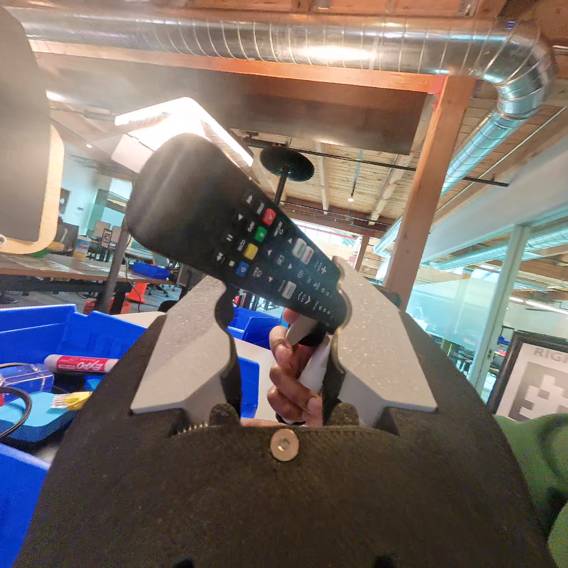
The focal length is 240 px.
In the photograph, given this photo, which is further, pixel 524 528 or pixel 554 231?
pixel 554 231

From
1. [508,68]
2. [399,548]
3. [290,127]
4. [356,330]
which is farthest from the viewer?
[290,127]

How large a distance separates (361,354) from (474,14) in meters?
2.623

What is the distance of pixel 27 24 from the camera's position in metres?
2.161

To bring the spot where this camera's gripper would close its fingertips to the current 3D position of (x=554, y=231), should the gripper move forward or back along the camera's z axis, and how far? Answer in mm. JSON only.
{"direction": "forward", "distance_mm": 2565}

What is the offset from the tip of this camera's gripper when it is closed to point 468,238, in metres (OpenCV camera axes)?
(2.741, -0.663, 3.390)

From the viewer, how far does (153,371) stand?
70mm

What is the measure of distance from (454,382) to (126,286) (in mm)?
2463

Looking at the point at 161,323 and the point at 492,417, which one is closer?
the point at 492,417

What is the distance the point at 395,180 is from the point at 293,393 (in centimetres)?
442.7

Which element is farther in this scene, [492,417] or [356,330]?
[356,330]

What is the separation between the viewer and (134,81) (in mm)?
2675

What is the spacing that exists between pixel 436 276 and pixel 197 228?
5365 millimetres

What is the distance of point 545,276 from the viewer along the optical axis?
3990 mm

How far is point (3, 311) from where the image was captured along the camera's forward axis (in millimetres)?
257

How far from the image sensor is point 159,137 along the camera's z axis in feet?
1.876

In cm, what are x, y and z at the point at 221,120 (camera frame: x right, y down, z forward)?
(-61.5, -161.0, 234.2)

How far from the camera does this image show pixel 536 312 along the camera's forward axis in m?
3.458

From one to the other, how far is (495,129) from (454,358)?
3.101 meters

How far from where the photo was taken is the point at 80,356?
324 millimetres

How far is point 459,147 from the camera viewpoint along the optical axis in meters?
2.195

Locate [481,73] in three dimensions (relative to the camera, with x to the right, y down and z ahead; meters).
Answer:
(1.186, -1.266, 1.434)

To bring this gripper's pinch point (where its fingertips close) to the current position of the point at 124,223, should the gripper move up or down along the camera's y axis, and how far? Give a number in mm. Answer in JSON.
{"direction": "up", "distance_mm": 146}

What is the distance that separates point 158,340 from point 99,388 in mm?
19

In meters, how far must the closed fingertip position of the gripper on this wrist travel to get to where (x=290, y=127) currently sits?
2.531

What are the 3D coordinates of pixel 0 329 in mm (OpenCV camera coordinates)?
(-307, 49, 258)

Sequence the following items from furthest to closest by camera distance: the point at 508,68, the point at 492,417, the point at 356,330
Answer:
1. the point at 508,68
2. the point at 356,330
3. the point at 492,417
